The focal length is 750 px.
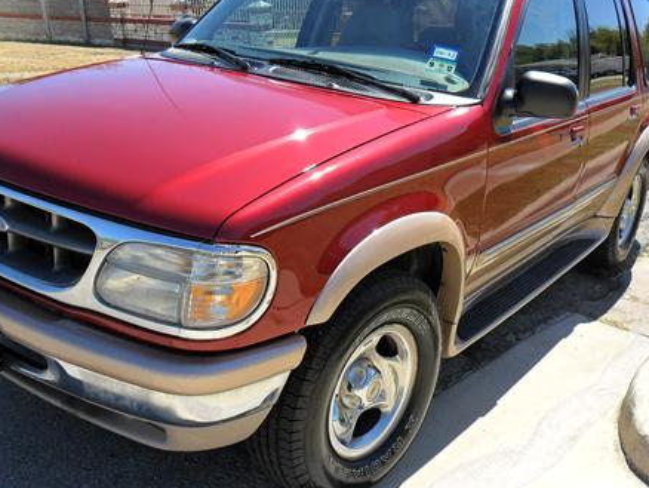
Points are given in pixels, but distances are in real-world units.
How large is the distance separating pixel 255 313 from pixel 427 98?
1254 mm

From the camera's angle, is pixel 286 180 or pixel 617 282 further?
pixel 617 282

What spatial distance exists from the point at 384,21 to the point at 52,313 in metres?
1.99

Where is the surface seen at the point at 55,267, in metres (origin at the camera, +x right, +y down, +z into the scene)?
(-0.84, 0.07, 2.34)

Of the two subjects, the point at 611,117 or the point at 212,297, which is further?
the point at 611,117

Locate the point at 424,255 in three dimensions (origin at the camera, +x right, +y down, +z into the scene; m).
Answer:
(0.40, 0.05, 3.02)

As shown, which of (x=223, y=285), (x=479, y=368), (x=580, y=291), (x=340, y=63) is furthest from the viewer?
(x=580, y=291)

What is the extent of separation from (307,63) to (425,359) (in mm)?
1384

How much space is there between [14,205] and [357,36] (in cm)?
174

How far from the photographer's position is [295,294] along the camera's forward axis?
2.26 m

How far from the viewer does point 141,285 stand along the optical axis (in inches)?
84.5

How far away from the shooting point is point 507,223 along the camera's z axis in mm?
3354

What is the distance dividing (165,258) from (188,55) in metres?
1.75

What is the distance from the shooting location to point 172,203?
2.13 metres

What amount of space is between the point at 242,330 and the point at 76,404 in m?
0.62

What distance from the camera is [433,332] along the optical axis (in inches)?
115

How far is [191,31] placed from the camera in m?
3.93

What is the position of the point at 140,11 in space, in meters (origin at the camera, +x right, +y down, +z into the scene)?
(-5.05, -6.37, 20.22)

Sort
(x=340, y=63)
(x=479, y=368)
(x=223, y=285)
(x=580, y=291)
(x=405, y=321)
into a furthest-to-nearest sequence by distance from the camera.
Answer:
1. (x=580, y=291)
2. (x=479, y=368)
3. (x=340, y=63)
4. (x=405, y=321)
5. (x=223, y=285)

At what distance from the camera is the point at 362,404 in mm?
2786

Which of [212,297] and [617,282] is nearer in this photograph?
[212,297]

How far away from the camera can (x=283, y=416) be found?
7.98 feet

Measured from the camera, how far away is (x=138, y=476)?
290 centimetres
